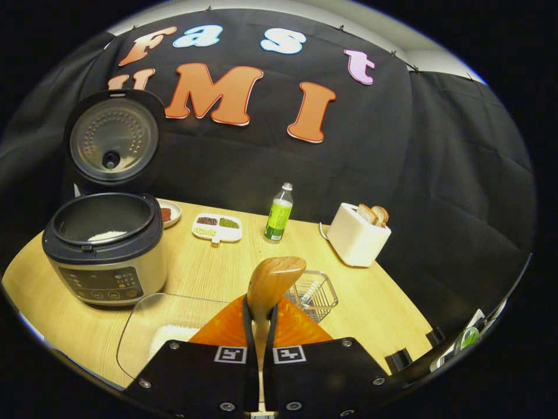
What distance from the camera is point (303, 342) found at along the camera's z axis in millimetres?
74

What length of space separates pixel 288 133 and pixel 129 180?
1.980 feet

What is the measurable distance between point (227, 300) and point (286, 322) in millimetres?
280

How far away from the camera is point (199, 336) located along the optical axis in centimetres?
7.2

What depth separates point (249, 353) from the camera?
0.06 meters

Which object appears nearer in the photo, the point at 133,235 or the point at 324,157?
the point at 133,235

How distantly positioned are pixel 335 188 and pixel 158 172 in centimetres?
79.7

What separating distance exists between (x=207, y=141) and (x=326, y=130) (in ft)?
1.63

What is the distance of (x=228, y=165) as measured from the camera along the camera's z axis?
2.341 ft

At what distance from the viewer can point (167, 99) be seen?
53.5cm

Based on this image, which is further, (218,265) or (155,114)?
(218,265)

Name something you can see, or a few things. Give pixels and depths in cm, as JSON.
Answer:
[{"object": "light wood-grain table", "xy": [210, 273], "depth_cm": 38.6}]

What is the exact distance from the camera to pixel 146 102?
0.700 feet

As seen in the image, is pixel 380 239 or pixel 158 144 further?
pixel 380 239

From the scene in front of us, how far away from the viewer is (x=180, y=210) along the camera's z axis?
1.976 feet

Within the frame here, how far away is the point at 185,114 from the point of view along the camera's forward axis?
23.01 inches

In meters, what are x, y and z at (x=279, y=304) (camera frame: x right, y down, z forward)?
(0.002, 0.077, 0.118)

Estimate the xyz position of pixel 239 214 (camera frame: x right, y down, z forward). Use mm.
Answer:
(-165, 23, 762)
